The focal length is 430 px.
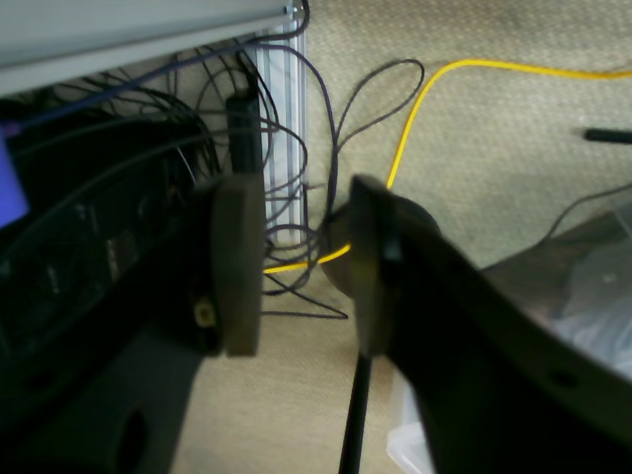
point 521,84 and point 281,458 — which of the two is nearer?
point 521,84

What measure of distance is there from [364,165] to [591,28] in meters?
0.327

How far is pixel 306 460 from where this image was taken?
1066 millimetres

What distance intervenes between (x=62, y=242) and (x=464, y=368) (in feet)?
1.607

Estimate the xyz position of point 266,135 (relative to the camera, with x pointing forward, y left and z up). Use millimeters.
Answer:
(625, 74, 150)

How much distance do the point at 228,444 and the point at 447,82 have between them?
1.005 meters

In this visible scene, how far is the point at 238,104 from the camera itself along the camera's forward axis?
60.6cm

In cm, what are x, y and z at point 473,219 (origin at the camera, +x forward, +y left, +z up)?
(66.7, -24.2, 2.8)

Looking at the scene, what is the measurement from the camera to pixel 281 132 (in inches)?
24.31

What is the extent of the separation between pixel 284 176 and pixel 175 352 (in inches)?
22.72

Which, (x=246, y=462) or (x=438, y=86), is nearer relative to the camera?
(x=438, y=86)

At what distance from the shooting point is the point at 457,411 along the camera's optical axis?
0.240ft

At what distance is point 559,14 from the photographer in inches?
20.28

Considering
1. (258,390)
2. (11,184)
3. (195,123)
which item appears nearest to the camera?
(11,184)

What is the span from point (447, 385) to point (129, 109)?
0.695m

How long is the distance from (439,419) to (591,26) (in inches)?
23.80

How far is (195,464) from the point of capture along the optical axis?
1196 mm

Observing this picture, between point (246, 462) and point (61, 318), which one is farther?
point (246, 462)

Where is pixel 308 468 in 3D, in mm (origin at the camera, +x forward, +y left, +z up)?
(1082, 19, -581)

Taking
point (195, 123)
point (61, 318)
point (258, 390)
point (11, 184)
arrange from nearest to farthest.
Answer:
point (11, 184) → point (61, 318) → point (195, 123) → point (258, 390)

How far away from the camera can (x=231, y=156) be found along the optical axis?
643 mm

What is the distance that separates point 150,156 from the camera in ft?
1.946

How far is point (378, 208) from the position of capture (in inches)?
3.72
